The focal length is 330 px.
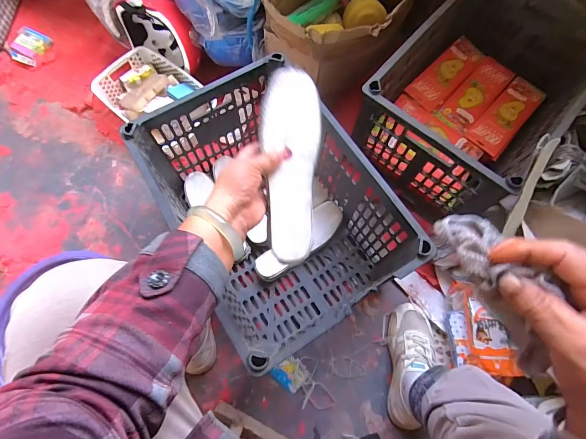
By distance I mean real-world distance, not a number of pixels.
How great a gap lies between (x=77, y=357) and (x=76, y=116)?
90.5 cm

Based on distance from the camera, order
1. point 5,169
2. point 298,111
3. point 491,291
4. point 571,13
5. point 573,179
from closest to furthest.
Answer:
1. point 491,291
2. point 298,111
3. point 573,179
4. point 571,13
5. point 5,169

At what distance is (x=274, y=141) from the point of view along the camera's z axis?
0.410 m

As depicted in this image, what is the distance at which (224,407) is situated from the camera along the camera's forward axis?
0.691 meters

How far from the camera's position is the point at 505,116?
0.854 m

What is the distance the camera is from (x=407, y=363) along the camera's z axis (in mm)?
666

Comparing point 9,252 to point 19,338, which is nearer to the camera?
point 19,338

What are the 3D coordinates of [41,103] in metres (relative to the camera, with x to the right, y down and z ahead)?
(-0.715, -0.330, 0.952)

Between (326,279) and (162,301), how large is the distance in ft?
1.754

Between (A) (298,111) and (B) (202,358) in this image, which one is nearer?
(A) (298,111)

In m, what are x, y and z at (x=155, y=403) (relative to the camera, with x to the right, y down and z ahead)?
(-0.110, 0.147, 0.267)

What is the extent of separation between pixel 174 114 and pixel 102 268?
0.388 meters

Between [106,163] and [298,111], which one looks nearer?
[298,111]

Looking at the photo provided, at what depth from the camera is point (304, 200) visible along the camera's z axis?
0.427m

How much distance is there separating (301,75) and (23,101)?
3.124 ft

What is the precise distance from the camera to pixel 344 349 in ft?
2.459

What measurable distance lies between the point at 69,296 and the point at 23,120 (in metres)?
0.893

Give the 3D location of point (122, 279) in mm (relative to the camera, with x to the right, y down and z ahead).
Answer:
(-156, 55, 305)

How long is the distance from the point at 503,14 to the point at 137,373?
3.495 ft

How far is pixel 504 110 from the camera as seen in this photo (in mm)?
863

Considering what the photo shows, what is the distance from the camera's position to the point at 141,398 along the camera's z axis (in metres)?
0.258

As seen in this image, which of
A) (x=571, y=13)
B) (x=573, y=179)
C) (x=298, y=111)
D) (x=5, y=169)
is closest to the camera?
(x=298, y=111)

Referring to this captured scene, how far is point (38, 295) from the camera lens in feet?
1.034
